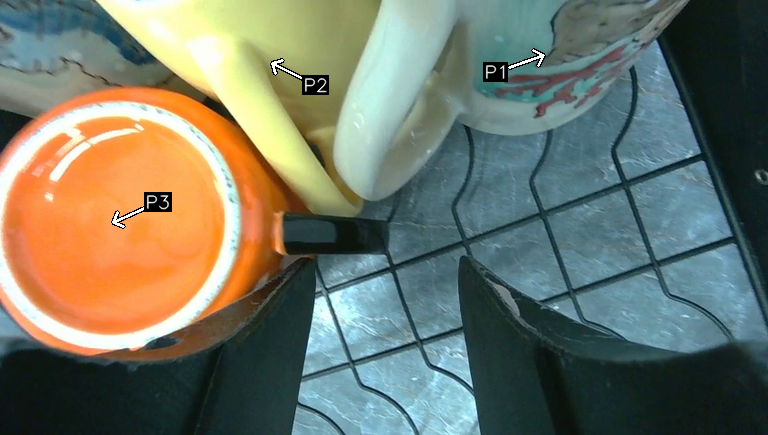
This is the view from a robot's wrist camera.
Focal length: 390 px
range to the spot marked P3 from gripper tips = 8.8 centimeters
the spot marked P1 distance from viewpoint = 9.0 centimeters
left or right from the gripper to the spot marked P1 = right
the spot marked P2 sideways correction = left 2.9 centimeters
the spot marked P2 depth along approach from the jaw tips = 1.6 centimeters
